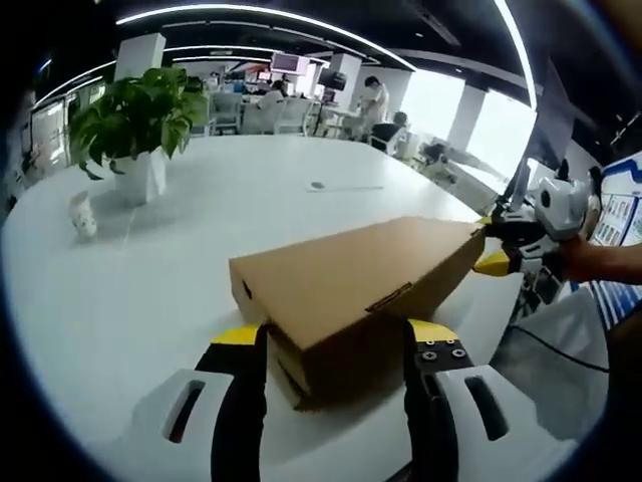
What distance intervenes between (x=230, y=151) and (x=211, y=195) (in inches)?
13.43

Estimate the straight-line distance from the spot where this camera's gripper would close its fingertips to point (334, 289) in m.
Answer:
0.017

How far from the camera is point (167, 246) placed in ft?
0.941

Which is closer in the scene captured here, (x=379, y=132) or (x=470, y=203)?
(x=470, y=203)

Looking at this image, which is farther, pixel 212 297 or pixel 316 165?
pixel 316 165

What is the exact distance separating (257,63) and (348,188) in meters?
7.049

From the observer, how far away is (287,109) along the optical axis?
2339mm

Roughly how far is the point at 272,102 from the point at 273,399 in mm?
2891

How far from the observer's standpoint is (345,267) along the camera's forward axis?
149 mm

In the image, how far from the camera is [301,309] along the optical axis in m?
0.111

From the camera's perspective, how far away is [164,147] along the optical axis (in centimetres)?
25.4

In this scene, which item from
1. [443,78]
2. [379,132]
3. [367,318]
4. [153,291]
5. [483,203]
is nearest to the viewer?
[367,318]

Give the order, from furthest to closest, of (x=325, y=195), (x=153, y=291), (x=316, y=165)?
1. (x=316, y=165)
2. (x=325, y=195)
3. (x=153, y=291)

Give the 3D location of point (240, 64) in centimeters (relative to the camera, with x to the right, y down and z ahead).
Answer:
(-277.7, -518.0, 458.1)

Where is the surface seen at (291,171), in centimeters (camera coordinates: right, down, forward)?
(-12.1, -19.2, 63.6)

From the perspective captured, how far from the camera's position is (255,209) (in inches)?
17.09

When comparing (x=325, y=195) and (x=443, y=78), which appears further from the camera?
(x=443, y=78)

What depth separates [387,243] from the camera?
191 millimetres

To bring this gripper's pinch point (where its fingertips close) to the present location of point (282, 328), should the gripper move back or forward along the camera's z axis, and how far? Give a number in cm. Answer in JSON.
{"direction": "back", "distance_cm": 2.7}

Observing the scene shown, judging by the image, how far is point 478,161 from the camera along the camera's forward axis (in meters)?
3.872

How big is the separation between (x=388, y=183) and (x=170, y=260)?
0.724 m

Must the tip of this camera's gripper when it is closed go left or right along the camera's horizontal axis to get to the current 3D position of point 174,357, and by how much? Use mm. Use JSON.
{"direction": "left", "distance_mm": 179}

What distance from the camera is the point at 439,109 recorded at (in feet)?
14.119

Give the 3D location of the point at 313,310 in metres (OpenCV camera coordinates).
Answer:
(-0.009, 0.041, 0.108)

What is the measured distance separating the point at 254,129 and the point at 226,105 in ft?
1.910

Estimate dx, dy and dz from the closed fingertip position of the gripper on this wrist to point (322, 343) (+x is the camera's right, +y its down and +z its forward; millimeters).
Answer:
(-1, 1, -35)

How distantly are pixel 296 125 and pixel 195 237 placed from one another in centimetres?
268.6
